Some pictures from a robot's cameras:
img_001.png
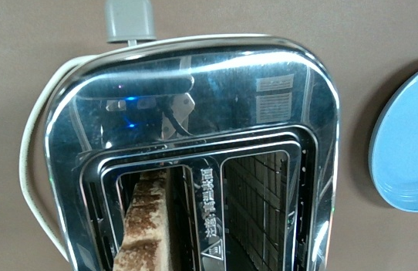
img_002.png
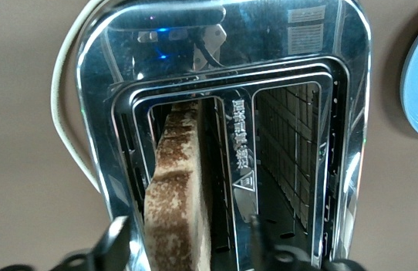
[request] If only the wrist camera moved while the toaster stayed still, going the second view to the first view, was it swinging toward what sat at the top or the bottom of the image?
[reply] the top
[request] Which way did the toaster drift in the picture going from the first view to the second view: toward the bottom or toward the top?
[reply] toward the top
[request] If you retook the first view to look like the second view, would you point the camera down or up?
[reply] down
